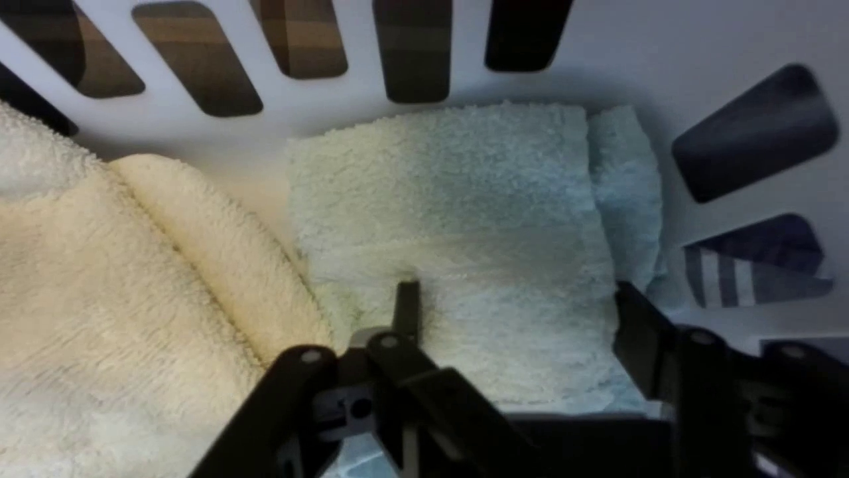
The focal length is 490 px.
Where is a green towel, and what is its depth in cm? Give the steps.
Location: (458, 186)
Opposite edges: (300, 250), (656, 260)
Size in the image = √((656 - 300)² + (260 - 250)²) = 356 px
Real size ≈ 11.7 cm
Distance from the camera = focal length × real size / size in the image = 490 × 11.7 / 356 = 16.1 cm
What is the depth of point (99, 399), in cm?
13.8
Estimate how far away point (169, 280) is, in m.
0.150
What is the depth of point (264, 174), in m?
0.180
